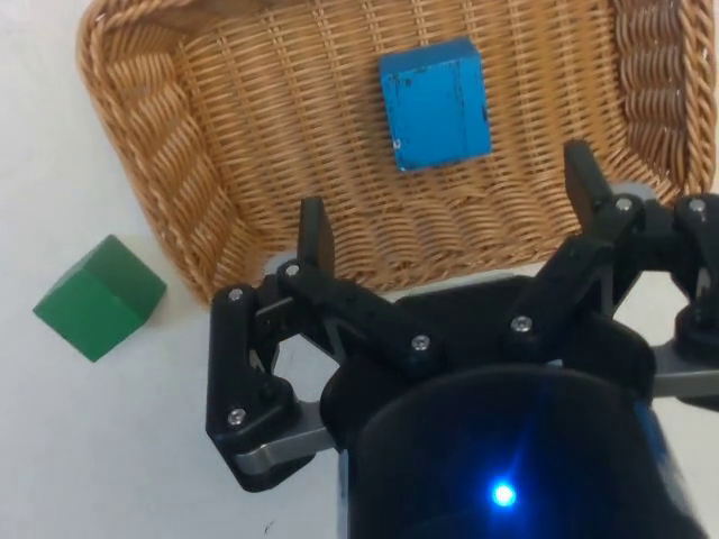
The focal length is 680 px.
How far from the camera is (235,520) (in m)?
0.566

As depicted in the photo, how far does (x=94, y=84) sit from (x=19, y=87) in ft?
0.303

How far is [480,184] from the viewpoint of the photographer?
16.42 inches

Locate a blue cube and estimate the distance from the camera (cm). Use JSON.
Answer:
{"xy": [434, 103], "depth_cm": 34.2}

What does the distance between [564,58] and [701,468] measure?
335mm

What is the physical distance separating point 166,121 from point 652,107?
0.265 m

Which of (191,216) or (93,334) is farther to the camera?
(93,334)

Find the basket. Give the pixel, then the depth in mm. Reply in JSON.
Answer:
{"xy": [157, 135], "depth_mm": 374}

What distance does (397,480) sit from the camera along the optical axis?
11.1cm

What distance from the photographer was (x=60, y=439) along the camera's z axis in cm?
52.9

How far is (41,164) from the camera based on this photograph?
0.426 meters

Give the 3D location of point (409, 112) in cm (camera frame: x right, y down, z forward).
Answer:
(2.4, -8.5, 34.5)

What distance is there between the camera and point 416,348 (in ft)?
0.446

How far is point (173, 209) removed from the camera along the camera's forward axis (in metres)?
0.381

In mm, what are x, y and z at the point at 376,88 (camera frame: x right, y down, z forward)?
(9, -111, 391)

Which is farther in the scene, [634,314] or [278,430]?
[634,314]

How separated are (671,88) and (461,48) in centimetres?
11.0

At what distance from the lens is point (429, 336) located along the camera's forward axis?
0.138 meters

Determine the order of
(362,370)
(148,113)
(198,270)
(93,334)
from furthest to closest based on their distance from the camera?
(93,334)
(198,270)
(148,113)
(362,370)
